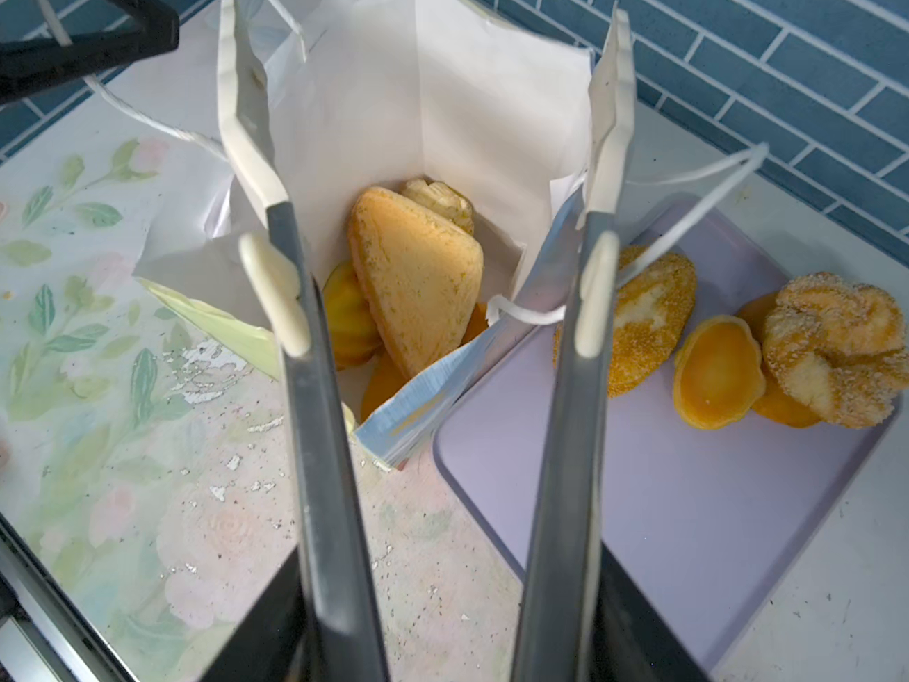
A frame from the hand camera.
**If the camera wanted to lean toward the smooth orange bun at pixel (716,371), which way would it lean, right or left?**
right

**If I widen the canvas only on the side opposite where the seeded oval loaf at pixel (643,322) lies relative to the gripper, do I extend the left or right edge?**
left

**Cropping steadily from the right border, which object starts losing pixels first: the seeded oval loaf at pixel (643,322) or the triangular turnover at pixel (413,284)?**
the seeded oval loaf

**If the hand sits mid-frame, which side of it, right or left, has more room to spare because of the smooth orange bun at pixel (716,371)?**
left

